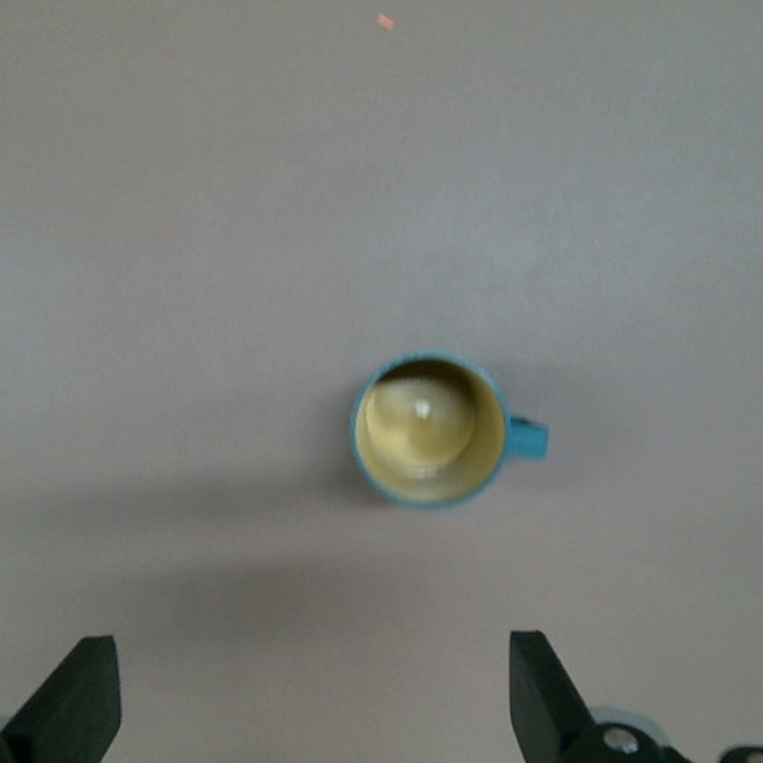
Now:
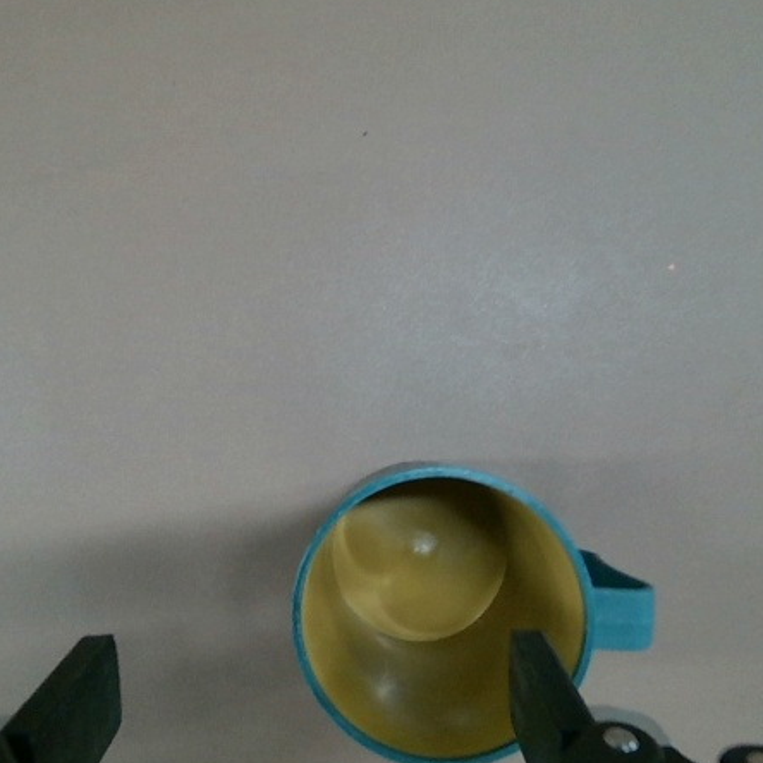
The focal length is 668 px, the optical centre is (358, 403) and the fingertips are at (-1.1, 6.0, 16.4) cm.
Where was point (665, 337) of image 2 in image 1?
[589, 288]
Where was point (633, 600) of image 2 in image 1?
[535, 433]
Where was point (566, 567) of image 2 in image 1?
[500, 419]
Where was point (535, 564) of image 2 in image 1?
[488, 421]
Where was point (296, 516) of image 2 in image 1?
[343, 389]
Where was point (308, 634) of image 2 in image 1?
[359, 445]
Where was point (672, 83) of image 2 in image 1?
[609, 118]
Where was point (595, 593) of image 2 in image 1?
[512, 428]
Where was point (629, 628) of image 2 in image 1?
[531, 446]
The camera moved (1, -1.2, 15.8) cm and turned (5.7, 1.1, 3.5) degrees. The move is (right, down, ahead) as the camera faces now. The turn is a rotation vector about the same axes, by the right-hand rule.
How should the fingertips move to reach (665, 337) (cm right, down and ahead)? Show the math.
In image 1: (589, 288)
Lens distortion: small
With the camera's turn undone = (589, 288) rotated by (-5.7, -1.1, -3.5) degrees = (567, 343)
Parallax in x = 567 - 665 = -98 px
Pixels from centre = 567 - 358 = 209 px
Depth = (focal length * move right - pixels from centre * move ahead) / parallax = (668 * 1 - 209 * 15.8) / (-98) = (668 - 3302.2) / (-98) = -2634.2 / (-98) = 26.9 cm
Right of the camera = (x - centre x) * depth / focal length = (665 - 358) * 26.9 / 668 = 12.4 cm
Down from the camera = (y - centre y) * depth / focal length = (337 - 403) * 26.9 / 668 = -2.7 cm
Offset = (right, down, depth) - fingertips = (12.4, -2.7, 26.9) - (-1.1, 6.0, 16.4) = (13.5, -8.7, 10.5) cm
Is that point where the fingertips would close? no
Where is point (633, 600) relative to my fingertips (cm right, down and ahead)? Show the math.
In image 1: (535, 433)
Lens distortion: small
With the camera's turn undone = (535, 433) rotated by (-5.7, -1.1, -3.5) degrees = (526, 489)
Parallax in y = 489 - 600 = -111 px
Pixels from centre = 489 - 403 = 86 px
Depth = (focal length * move down - pixels from centre * move ahead) / parallax = (668 * (-1.2) - 86 * 15.8) / (-111) = (-801.6 - 1358.8) / (-111) = -2160.4 / (-111) = 19.5 cm
Right of the camera = (x - centre x) * depth / focal length = (633 - 358) * 19.5 / 668 = 8.0 cm
Down from the camera = (y - centre y) * depth / focal length = (600 - 403) * 19.5 / 668 = 5.8 cm
Offset = (right, down, depth) - fingertips = (8.0, 5.8, 19.5) - (-1.1, 6.0, 16.4) = (9.1, -0.2, 3.1) cm
Is that point where the fingertips would close? no
